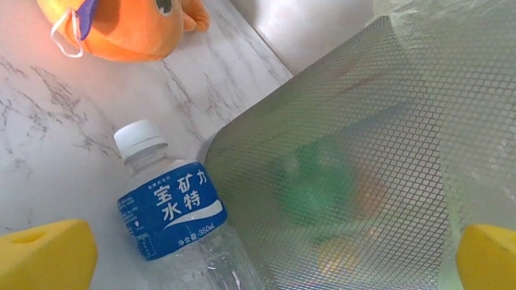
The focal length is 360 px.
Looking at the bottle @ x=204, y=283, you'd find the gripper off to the right in this shot.
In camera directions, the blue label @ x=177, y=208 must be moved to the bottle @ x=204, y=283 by 2 centimeters right, 5 centimeters down and 0 centimeters forward.
